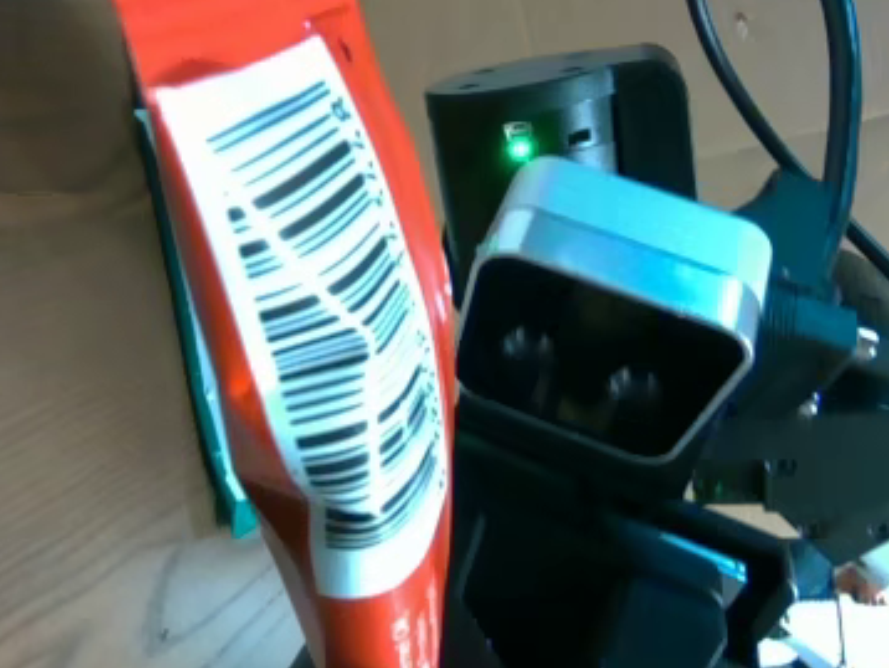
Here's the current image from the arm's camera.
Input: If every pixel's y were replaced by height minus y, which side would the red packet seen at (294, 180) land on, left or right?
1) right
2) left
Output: 2) left
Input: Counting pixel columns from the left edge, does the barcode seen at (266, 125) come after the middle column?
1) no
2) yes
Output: 1) no
